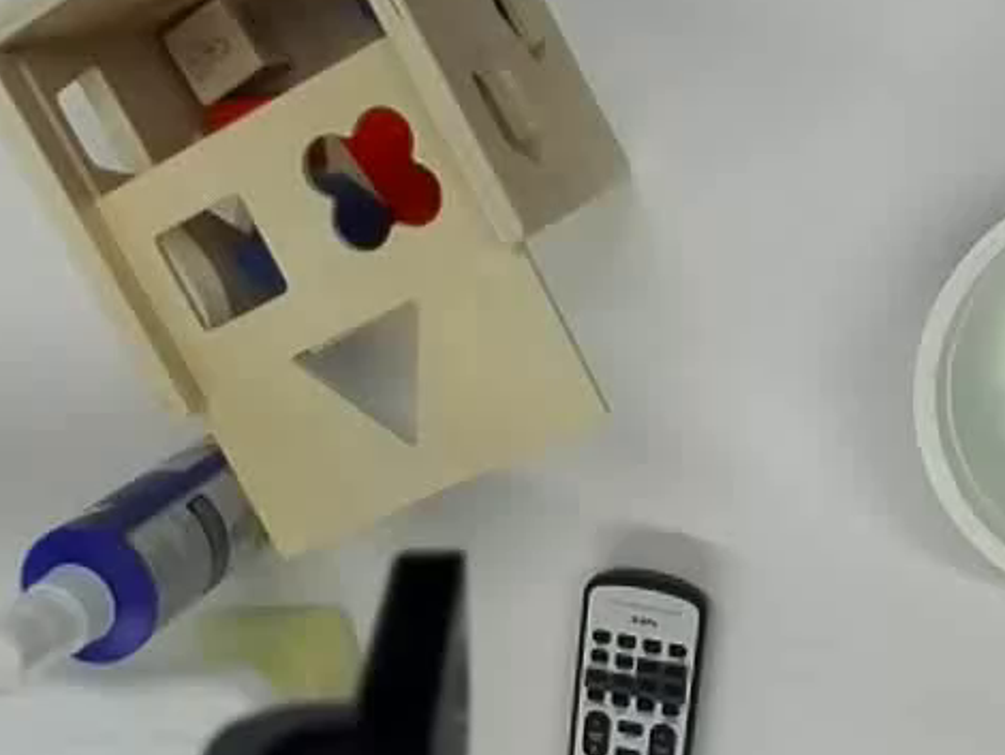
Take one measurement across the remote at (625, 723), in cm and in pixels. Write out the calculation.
Real size ≈ 4.8 cm
Opposite edges: (574, 717), (691, 731)
Size in the image = √((691 - 574)² + (731 - 717)²) = 118 px
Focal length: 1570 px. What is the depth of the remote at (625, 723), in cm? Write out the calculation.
Distance from the camera = focal length · real size / size in the image = 1570 · 4.8 / 118 = 63.9 cm
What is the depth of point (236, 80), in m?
0.60
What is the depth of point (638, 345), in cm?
61.7
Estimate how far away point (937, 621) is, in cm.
62.1
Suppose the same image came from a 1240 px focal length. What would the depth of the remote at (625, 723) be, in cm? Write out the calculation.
Distance from the camera = focal length · real size / size in the image = 1240 · 4.8 / 118 = 50.4 cm
